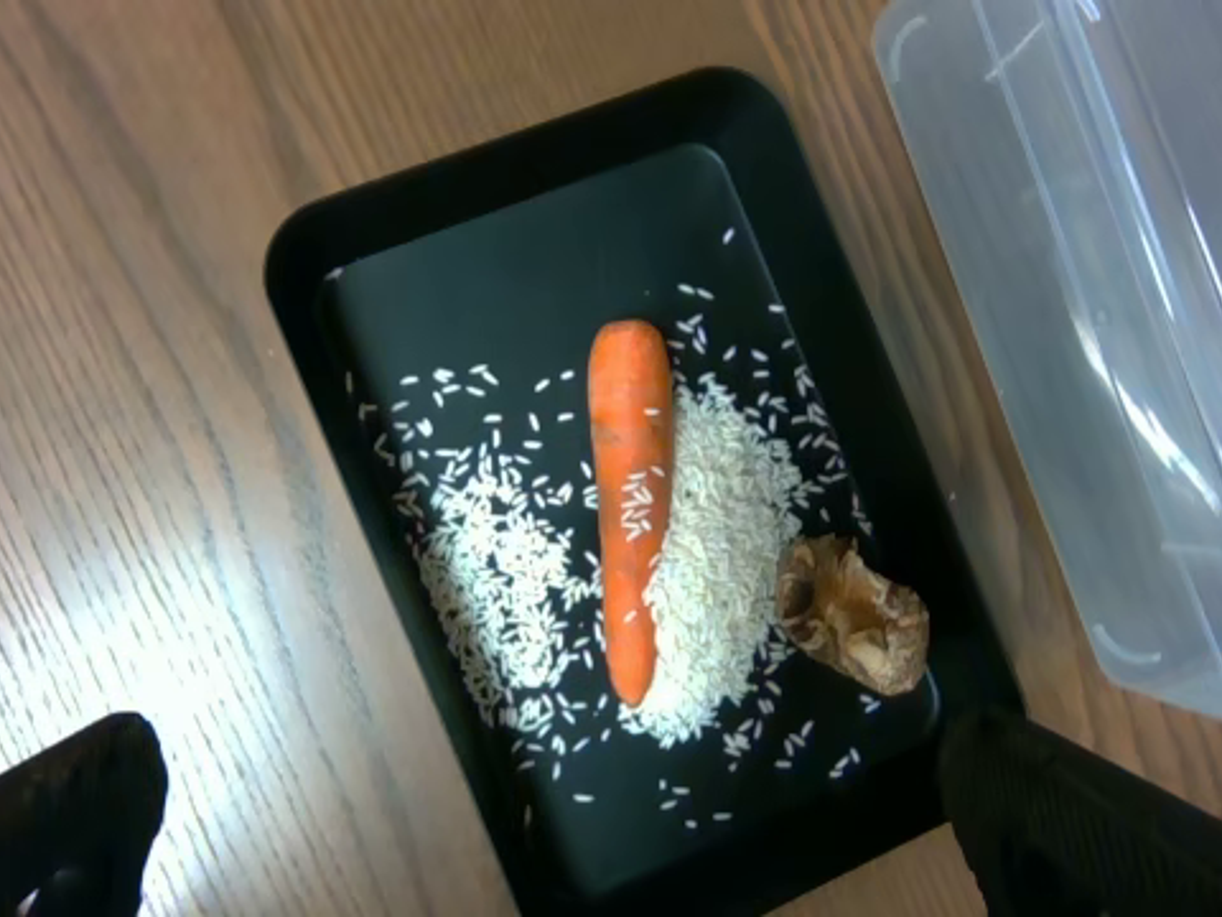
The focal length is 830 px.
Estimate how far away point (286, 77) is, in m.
0.306
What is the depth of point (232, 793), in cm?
29.2
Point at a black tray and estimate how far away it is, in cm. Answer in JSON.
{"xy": [540, 238], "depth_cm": 31.3}
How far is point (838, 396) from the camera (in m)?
0.318
